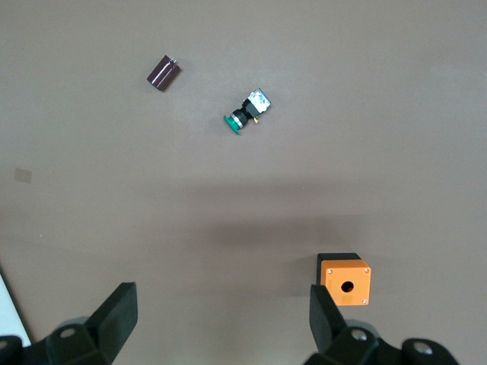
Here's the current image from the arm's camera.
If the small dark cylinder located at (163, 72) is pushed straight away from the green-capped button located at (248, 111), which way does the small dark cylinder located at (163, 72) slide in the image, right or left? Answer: left
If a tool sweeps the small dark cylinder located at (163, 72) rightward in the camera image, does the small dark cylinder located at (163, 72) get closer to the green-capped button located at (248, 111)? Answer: yes
